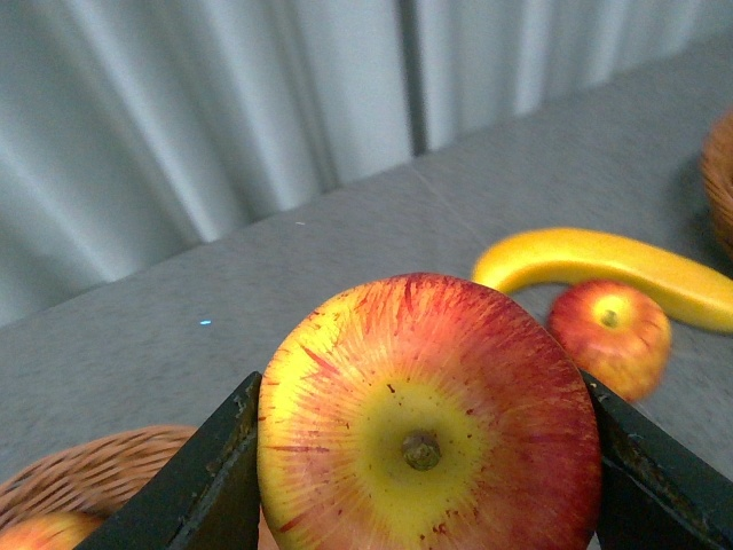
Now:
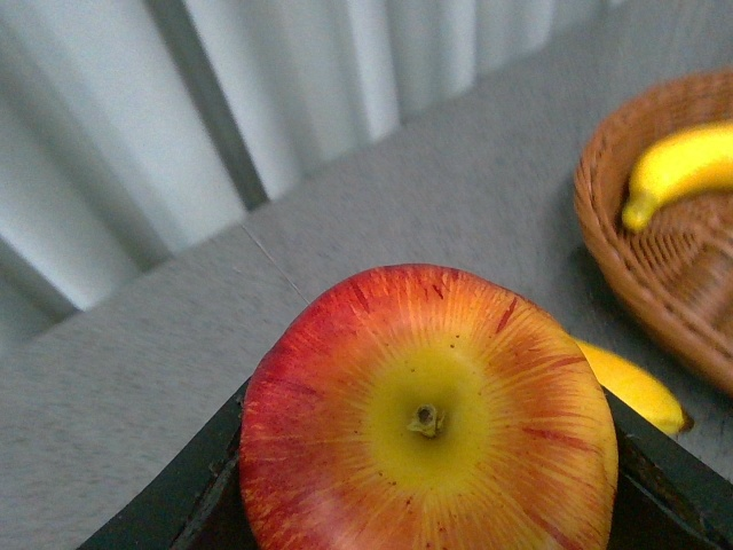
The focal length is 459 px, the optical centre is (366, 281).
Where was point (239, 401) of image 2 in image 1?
on the gripper
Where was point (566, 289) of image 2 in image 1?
[679, 237]
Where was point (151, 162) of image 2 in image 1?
[354, 102]
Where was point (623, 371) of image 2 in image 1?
[727, 282]
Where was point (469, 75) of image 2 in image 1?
[606, 69]
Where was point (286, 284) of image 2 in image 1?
[445, 209]
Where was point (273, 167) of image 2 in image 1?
[436, 123]
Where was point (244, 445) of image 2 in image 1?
on the gripper
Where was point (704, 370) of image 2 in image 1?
out of view
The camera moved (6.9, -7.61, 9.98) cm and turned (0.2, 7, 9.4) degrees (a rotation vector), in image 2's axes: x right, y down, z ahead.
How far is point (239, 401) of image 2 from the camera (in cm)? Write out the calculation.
Same point in image 1: it moves with the camera, so can't triangulate
Estimated depth ≈ 7.3 cm
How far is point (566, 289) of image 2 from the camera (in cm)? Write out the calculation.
Same point in image 1: (679, 237)
Lens distortion: small
Corrected for the turn = (679, 237) rotated by (-0.2, -7, -9.4) degrees = (593, 199)
Disparity in y = 199 - 289 = -90 px
Pixels from centre = 199 - 281 = -82 px
Depth = (focal length · move down - pixels from centre · move ahead) / disparity = (459 · (-7.61) - (-82) · 9.98) / (-90) = (-3492.99 - (-818.36)) / (-90) = -2674.63 / (-90) = 29.7 cm
